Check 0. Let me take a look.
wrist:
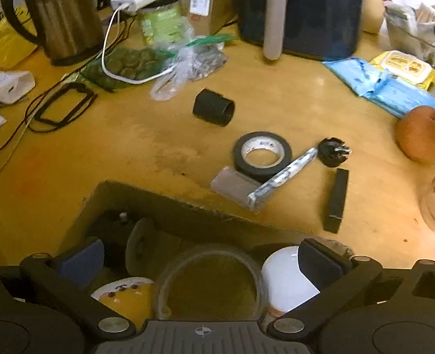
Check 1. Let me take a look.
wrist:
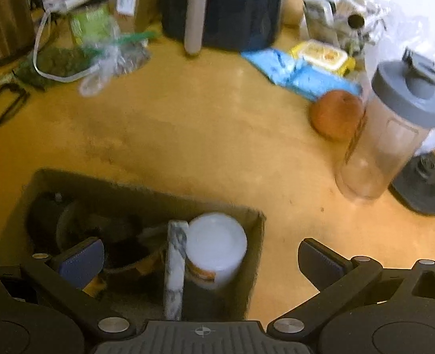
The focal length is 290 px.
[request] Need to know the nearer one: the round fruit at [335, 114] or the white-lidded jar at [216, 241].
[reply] Pretty sure it's the white-lidded jar.
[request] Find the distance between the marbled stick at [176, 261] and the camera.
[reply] 0.237 m or so.
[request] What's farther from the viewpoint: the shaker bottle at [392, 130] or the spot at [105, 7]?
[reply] The spot at [105, 7] is further.
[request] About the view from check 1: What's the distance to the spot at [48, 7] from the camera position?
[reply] Looks like 0.453 m.
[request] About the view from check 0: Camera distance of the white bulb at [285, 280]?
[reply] The depth is 0.214 m.
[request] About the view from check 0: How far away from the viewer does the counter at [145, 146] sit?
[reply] I'd say 0.409 m.
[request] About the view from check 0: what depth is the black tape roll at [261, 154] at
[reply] 0.385 m from the camera.
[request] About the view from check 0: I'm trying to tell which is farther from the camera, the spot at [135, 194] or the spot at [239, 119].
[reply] Farther: the spot at [239, 119]
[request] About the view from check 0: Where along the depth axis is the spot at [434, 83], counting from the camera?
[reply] The camera is 0.423 m from the spot at [434, 83].
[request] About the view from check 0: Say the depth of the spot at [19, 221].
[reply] I'd say 0.339 m.
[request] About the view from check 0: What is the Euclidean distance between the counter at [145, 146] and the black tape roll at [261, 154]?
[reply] About 0.160 m apart.
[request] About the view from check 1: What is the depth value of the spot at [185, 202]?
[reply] That's 0.274 m.
